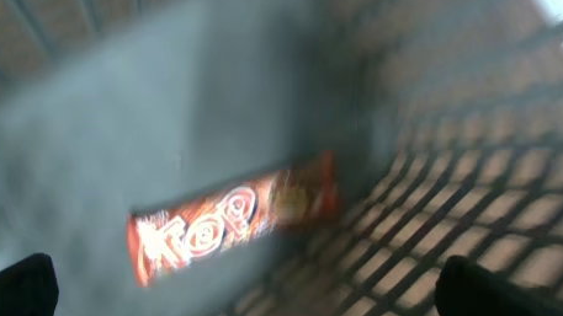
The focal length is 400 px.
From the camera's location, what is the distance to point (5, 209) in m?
0.273

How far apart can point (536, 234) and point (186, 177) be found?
0.231 m

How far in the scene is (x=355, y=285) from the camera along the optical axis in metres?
0.265

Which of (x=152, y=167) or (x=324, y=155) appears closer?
(x=152, y=167)

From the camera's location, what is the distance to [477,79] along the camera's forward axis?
29.0 centimetres

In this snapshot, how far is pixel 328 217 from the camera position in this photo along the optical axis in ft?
1.138

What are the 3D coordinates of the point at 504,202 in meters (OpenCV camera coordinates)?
(0.132, 0.026, 0.253)

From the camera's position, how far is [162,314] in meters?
0.308

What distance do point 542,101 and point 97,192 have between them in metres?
0.310

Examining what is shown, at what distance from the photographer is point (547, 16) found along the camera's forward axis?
0.238 metres

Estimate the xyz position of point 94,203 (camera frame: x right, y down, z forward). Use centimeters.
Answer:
(-14.3, 3.5, 29.5)

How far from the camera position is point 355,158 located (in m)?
0.371

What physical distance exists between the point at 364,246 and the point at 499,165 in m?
0.105

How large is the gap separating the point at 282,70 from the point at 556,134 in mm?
202

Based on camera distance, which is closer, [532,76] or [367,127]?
[532,76]

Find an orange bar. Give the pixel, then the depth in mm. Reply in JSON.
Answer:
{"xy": [234, 219], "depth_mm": 317}

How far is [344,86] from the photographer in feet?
1.224

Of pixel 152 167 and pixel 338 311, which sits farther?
pixel 152 167
